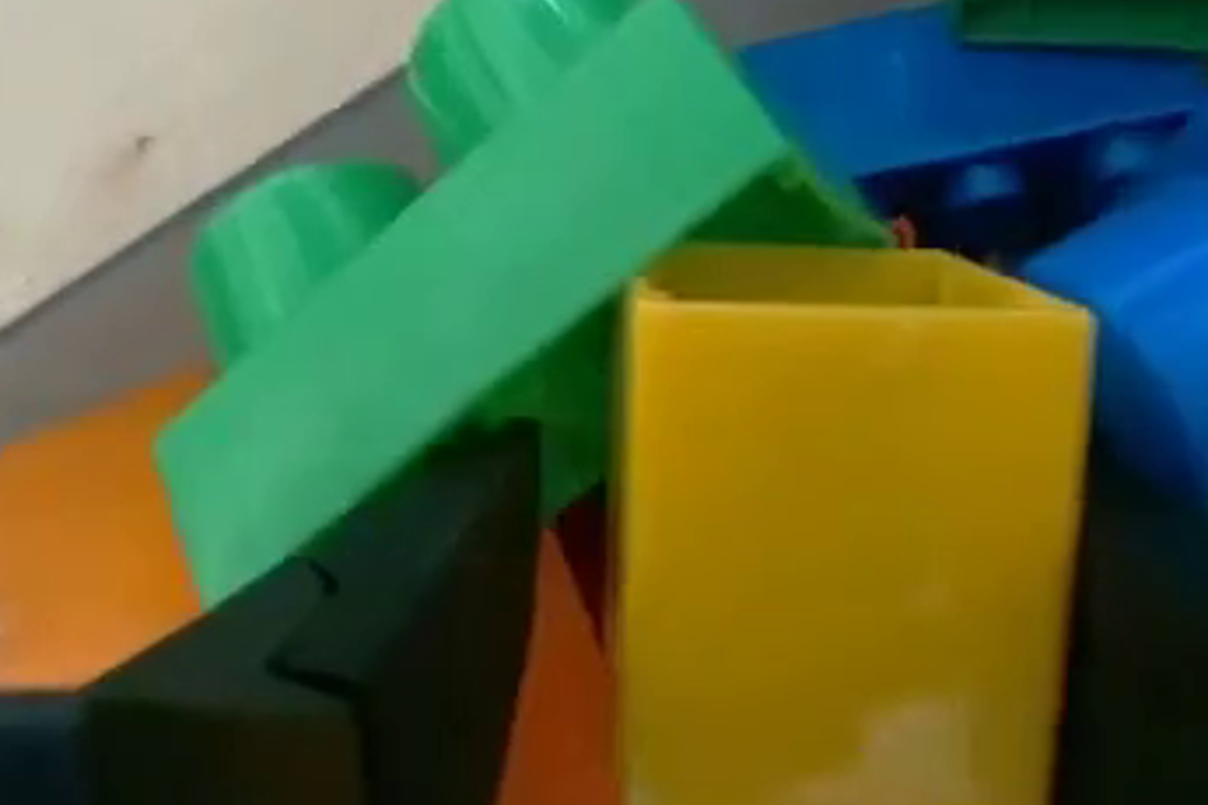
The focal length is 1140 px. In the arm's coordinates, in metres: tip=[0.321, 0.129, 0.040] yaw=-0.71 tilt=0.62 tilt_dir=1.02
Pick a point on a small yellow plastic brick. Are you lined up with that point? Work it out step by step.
Small yellow plastic brick: at (856, 379)
Spot straight below the gripper: (734, 445)
Offset right in the picture ≈ 0.009 m
Offset up in the picture ≈ 0.001 m
Picture right, in the arm's axes = (cos(yaw), sin(yaw)) = (cos(-0.71), sin(-0.71)) = (0.758, -0.652)
Picture up, in the arm's axes = (-sin(yaw), cos(yaw)) = (0.652, 0.758)
Move = offset right × picture right + offset up × picture up = 0.009 × (0.758, -0.652) + 0.001 × (0.652, 0.758) = (0.007, -0.005) m
Target = tip + move = (0.321, 0.129) + (0.007, -0.005) = (0.328, 0.124) m
Length of the move = √(0.007² + (-0.005)²) = 0.009 m
Lined up (within 0.02 m)? 0.009 < 0.02, so yes
